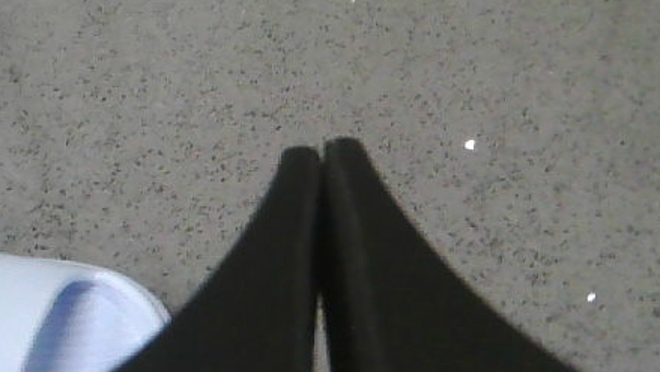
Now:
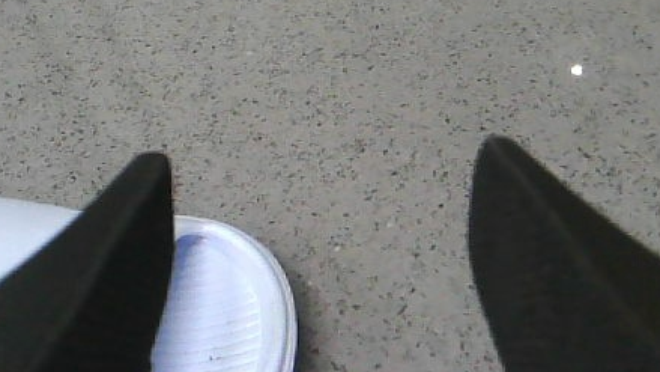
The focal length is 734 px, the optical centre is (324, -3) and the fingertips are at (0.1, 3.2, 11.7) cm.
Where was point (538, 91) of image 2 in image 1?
[434, 161]
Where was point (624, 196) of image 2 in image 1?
[504, 265]
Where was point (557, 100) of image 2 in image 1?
[450, 171]
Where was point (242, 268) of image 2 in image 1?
[132, 318]
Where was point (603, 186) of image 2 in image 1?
[486, 254]
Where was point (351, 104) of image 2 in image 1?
[255, 162]
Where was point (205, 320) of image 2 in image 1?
[90, 367]
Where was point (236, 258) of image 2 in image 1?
[126, 307]
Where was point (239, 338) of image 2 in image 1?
out of view
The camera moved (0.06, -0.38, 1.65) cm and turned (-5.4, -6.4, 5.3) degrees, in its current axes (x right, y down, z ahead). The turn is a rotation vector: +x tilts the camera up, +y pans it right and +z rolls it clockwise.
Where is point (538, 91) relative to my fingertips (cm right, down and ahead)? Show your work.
In image 1: (434, 161)
Lens distortion: small, but the shift is too small to rely on once the turn is undone
Estimated depth ≈ 35.0 cm
Right of the camera = (x - centre x) × depth / focal length = (538 - 324) × 35.0 / 734 = 10.2 cm
Down from the camera = (y - centre y) × depth / focal length = (91 - (-3)) × 35.0 / 734 = 4.5 cm
Offset = (right, down, depth) - fingertips = (10.2, 4.5, 35.0) - (0.1, 3.2, 11.7) = (10.1, 1.3, 23.3) cm
Between the fingers? no
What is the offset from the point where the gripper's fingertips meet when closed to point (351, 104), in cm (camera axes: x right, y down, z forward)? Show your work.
In image 1: (255, 162)
Lens distortion: small
Without the rotation = (255, 162) rotated by (5.4, 6.4, -5.3) degrees = (350, 92)
Shift in y = 92 - 104 = -12 px
Pixels from centre = 92 - (-3) = 95 px
Depth = (focal length × move down - pixels from centre × move ahead) / shift = (734 × (-0.38) - 95 × 1.65) / (-12) = (-278.92 - 156.75) / (-12) = -435.67 / (-12) = 36.3 cm
Right of the camera = (x - centre x) × depth / focal length = (351 - 324) × 36.3 / 734 = 1.3 cm
Down from the camera = (y - centre y) × depth / focal length = (104 - (-3)) × 36.3 / 734 = 5.3 cm
Offset = (right, down, depth) - fingertips = (1.3, 5.3, 36.3) - (0.1, 3.2, 11.7) = (1.2, 2.1, 24.6) cm
Between the fingers? no
